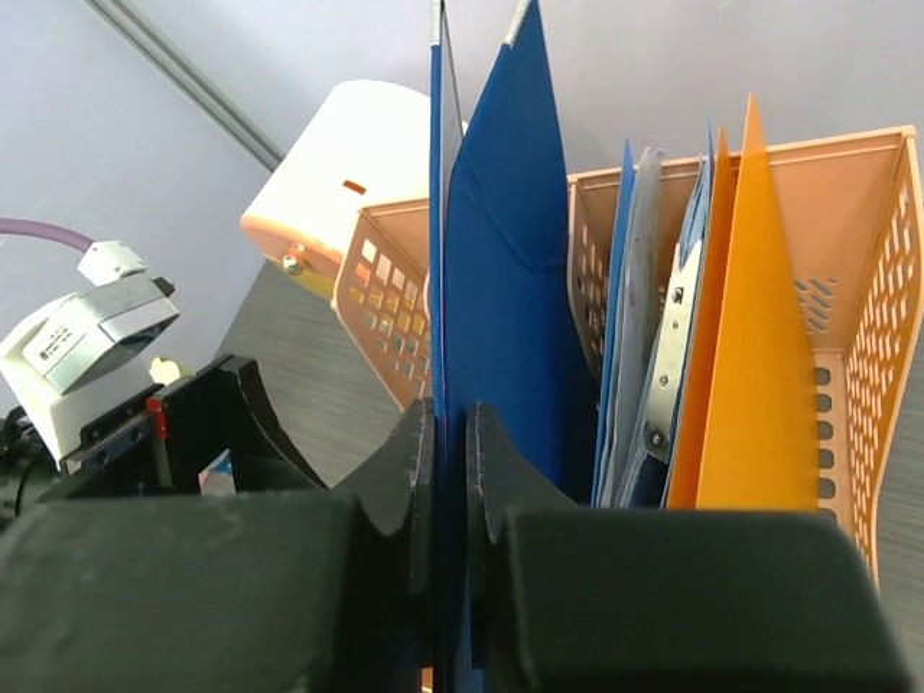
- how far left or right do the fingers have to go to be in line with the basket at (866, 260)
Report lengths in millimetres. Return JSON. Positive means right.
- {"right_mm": 265}
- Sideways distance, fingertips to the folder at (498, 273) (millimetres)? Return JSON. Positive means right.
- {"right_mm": 14}
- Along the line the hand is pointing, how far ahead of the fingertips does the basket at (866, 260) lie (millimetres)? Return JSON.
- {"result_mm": 197}
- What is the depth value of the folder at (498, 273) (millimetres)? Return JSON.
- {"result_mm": 180}
